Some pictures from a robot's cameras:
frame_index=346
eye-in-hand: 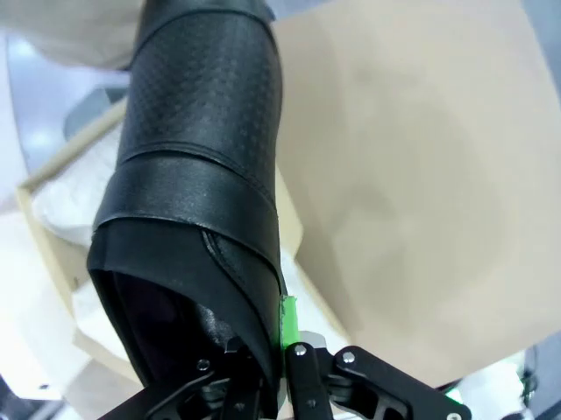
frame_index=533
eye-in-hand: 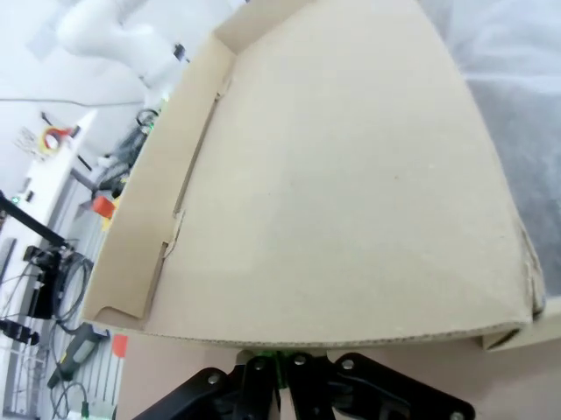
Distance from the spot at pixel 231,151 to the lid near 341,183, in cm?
9.7

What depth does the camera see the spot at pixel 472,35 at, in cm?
17.9

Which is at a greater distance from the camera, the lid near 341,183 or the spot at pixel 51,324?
spot at pixel 51,324

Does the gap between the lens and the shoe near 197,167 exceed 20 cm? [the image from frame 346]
no

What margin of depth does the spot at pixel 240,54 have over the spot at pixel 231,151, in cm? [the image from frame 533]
9.8

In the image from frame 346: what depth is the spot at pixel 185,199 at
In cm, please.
8.6

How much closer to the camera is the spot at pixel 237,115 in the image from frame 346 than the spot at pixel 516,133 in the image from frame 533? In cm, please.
4.1

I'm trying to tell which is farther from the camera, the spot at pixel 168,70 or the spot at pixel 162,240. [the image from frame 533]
spot at pixel 168,70

